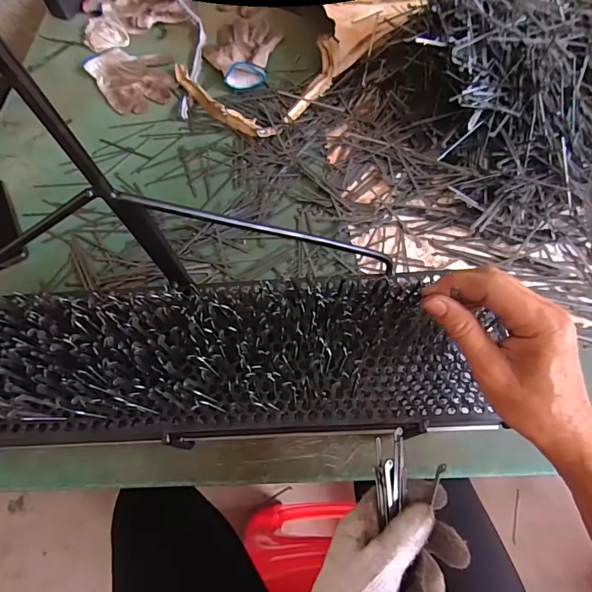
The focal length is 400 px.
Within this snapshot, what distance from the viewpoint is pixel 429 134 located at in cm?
59.1

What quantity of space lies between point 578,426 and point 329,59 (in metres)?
0.636

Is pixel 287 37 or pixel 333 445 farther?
pixel 287 37

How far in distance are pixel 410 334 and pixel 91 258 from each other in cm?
43.0

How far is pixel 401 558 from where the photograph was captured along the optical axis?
270 millimetres

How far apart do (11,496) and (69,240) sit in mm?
786

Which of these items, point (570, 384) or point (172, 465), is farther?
point (172, 465)

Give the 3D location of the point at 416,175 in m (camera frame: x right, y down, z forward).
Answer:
(0.171, -0.171, 0.565)

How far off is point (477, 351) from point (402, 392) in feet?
0.368

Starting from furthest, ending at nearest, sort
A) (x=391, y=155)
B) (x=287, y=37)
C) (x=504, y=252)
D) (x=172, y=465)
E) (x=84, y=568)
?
(x=84, y=568) > (x=287, y=37) > (x=391, y=155) > (x=504, y=252) > (x=172, y=465)

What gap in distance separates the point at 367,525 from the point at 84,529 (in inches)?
35.78

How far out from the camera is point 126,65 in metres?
0.727

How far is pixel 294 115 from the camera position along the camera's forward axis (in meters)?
0.638

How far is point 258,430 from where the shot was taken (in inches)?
13.56

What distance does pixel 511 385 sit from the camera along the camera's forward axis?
0.239m

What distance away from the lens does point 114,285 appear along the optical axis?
0.514 metres

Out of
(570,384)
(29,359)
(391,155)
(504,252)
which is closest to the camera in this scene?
(570,384)

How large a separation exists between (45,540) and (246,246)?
2.930ft

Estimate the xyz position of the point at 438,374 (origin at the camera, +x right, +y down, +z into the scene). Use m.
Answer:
(0.125, 0.069, 0.351)

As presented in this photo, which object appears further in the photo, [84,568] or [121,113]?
[84,568]

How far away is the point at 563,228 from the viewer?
51.5 cm

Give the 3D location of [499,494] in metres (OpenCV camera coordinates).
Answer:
(0.460, 0.447, 0.900)

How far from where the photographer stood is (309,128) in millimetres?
635
